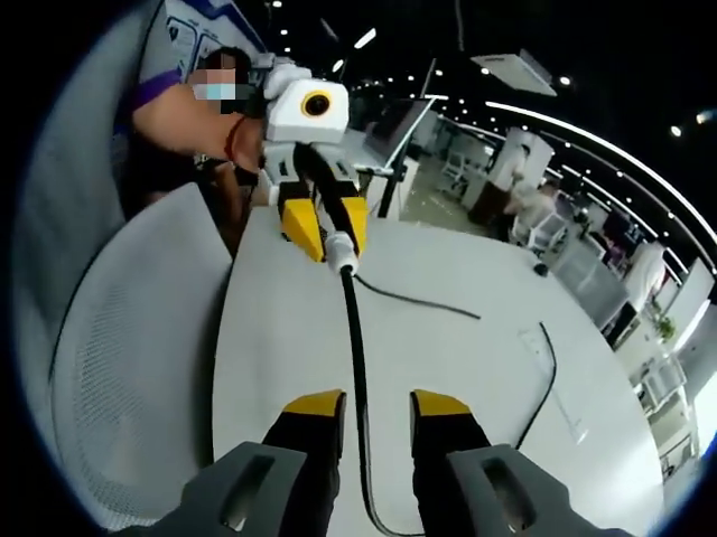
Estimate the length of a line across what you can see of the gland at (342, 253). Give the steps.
Actual size ≈ 1.9 cm
Opposite edges: (326, 253), (354, 253)
Size in pixels = 354 - 326 = 28 px
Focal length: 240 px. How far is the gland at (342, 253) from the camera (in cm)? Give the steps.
Distance from the camera = focal length × actual size / size in pixels = 240 × 1.9 / 28 = 16.3 cm
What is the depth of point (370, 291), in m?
0.43
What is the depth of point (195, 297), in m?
0.28
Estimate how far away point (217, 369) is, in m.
0.24
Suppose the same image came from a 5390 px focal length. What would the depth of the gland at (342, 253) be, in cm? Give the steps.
Distance from the camera = focal length × actual size / size in pixels = 5390 × 1.9 / 28 = 365.8 cm
